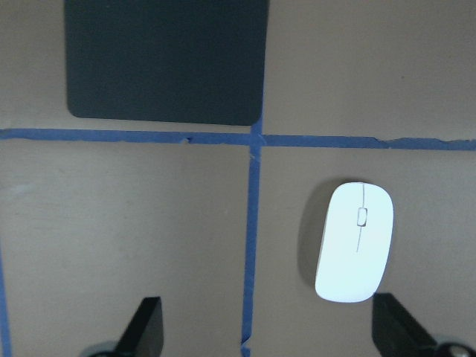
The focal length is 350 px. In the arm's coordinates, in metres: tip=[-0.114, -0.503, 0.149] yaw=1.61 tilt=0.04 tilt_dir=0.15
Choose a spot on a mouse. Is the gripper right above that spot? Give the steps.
Mouse: at (354, 252)
Spot straight below the gripper: (253, 219)
Gap right in the image ~ 0.085 m
Gap up in the image ~ -0.026 m
Image right, in the arm's axes = (cos(yaw), sin(yaw)) = (cos(1.61), sin(1.61)) = (-0.039, 0.999)
Image up, in the arm's axes = (-sin(yaw), cos(yaw)) = (-0.999, -0.039)
Move = gap right * image right + gap up * image up = 0.085 * (-0.039, 0.999) + (-0.026) * (-0.999, -0.039) = (0.023, 0.086) m
New position = tip + move = (-0.114, -0.503) + (0.023, 0.086) = (-0.091, -0.417) m
Length of the move = sqrt(0.023**2 + 0.086**2) = 0.089 m
Lined up (within 0.02 m)? 0.089 >= 0.02, so no
